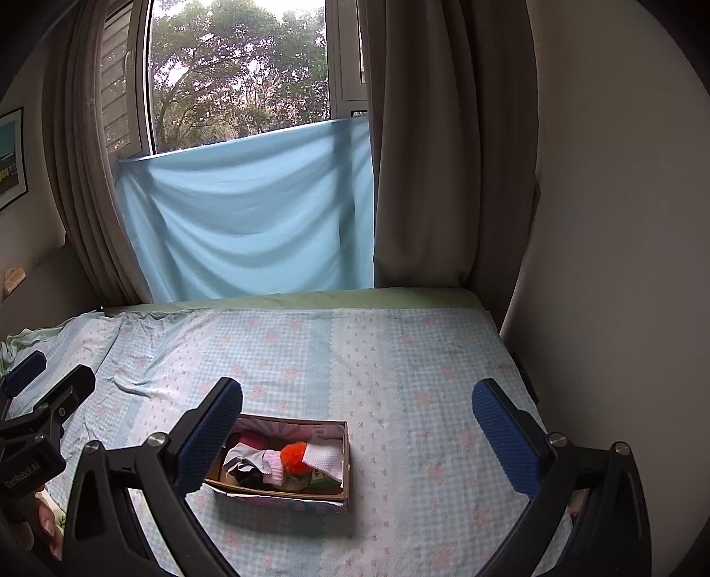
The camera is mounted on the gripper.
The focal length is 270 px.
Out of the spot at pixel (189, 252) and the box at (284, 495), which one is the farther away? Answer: The spot at pixel (189, 252).
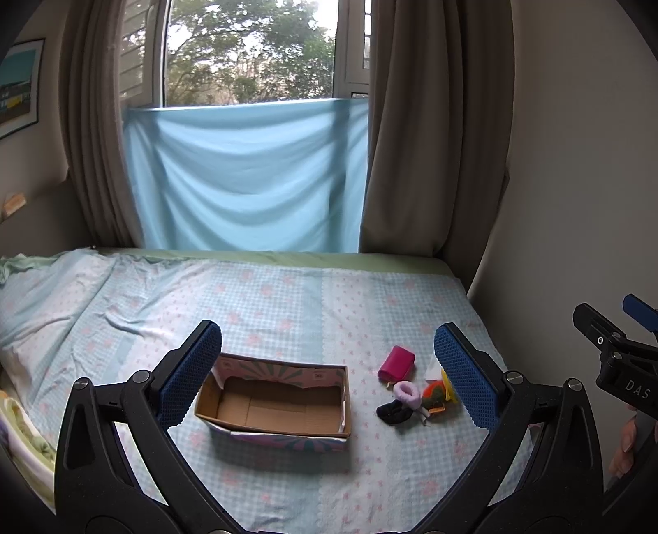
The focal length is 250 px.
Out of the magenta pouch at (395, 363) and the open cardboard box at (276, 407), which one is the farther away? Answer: The magenta pouch.
